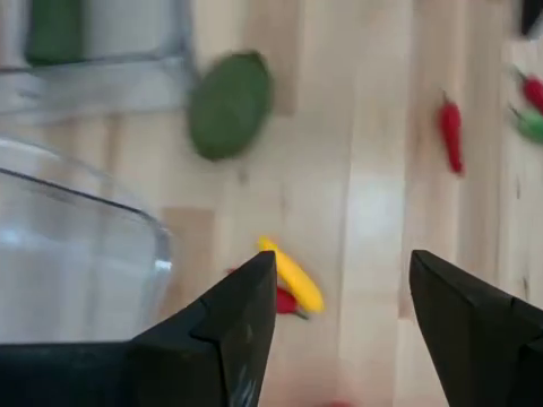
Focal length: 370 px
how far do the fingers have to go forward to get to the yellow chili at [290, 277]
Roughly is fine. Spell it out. Thirteen centimetres
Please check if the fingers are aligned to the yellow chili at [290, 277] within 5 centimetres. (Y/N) N
